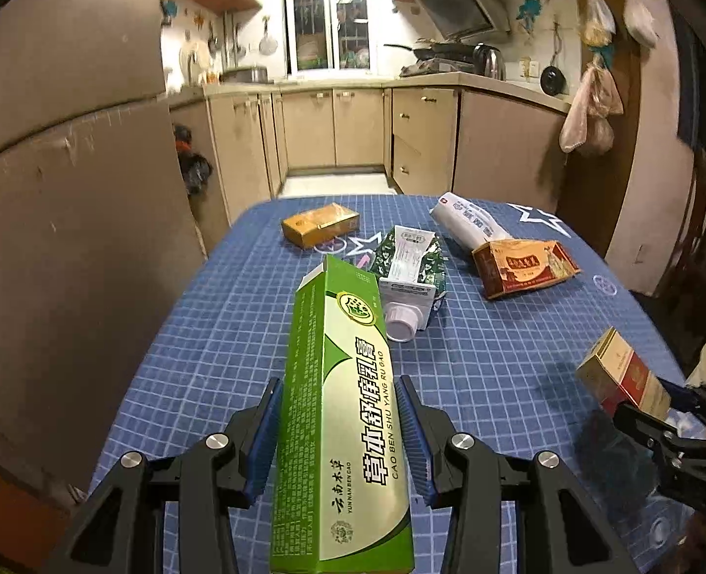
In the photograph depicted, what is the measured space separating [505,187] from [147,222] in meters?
1.106

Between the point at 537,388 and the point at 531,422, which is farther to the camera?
the point at 537,388

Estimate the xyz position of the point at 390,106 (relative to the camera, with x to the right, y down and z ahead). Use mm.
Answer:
(269, -1258, 1817)

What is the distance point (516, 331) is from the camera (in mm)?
248

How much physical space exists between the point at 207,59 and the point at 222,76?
21.5cm

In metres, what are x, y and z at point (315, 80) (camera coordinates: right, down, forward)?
(-0.285, -1.737, 2.087)

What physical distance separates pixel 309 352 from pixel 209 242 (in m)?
1.072

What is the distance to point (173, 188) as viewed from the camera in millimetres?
499

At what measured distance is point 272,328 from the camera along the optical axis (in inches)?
10.16

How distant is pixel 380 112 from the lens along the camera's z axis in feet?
6.836

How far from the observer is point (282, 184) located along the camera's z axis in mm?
2128

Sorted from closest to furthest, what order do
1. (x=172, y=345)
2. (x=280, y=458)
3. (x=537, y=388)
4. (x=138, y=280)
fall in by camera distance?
(x=280, y=458)
(x=537, y=388)
(x=172, y=345)
(x=138, y=280)

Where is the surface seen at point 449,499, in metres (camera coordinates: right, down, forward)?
(0.026, 0.055, 0.062)

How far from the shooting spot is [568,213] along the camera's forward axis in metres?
0.963

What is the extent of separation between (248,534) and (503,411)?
0.189m

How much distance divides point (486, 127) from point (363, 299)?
3.253ft

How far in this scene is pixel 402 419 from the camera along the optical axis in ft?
0.327

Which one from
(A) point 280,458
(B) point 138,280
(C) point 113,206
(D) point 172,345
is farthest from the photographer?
(B) point 138,280

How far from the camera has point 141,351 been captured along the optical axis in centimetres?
40.3

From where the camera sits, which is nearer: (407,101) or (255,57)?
(407,101)

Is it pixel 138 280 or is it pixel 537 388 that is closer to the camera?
pixel 537 388

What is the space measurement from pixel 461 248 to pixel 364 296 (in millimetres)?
250

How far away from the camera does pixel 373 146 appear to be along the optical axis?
89.07 inches
